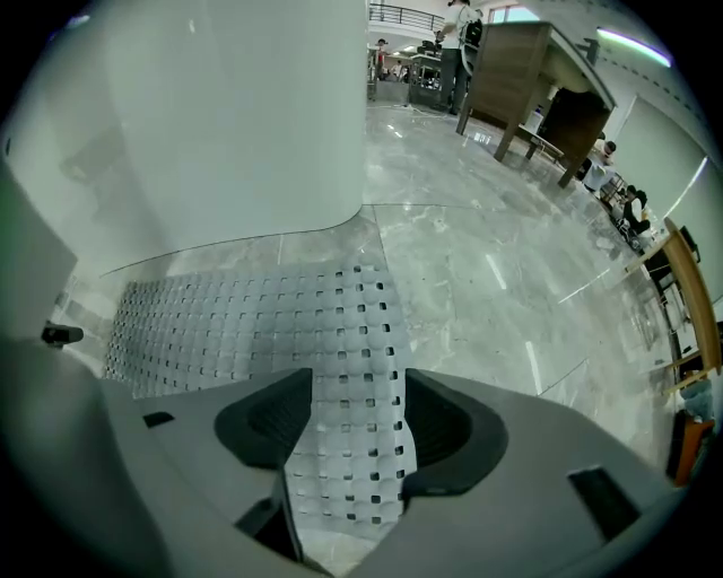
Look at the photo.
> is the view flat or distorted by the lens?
distorted, strong fisheye
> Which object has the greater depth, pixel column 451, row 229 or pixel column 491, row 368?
pixel column 451, row 229
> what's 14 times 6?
84
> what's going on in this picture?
a gripper with two dark fingers is held over a grey mat with holes in it on a shiny floor, with furniture and people in the background.
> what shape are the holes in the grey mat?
they're small and roughly square.
